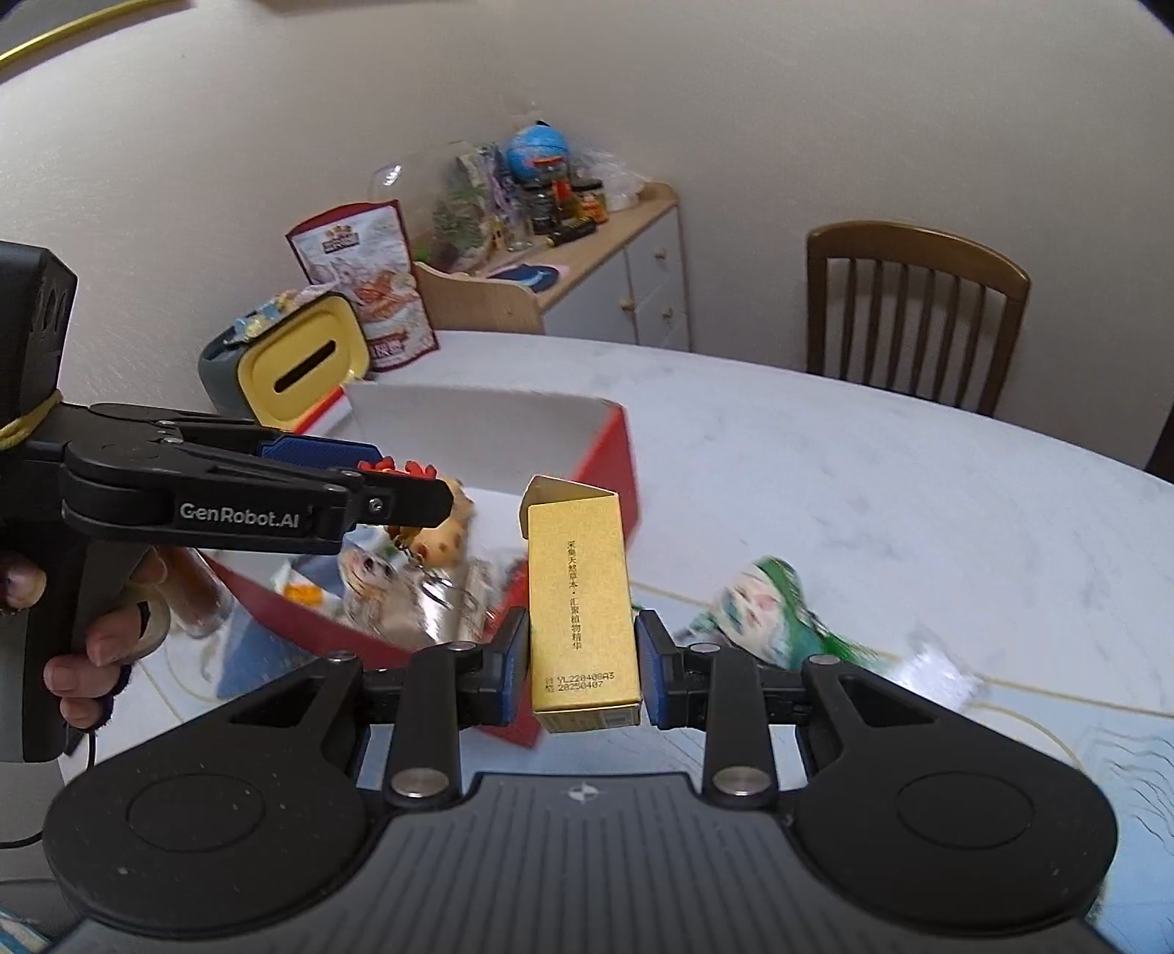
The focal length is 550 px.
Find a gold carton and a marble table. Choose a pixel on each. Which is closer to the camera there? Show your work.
Gold carton: at (583, 616), depth: about 13.6 cm
Marble table: at (880, 455), depth: about 43.5 cm
Depths: 13.6 < 43.5
Answer: gold carton
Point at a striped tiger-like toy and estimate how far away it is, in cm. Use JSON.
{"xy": [367, 580], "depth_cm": 38.2}
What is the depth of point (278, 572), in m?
0.409
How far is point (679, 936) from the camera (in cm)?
3.5
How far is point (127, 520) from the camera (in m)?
0.098
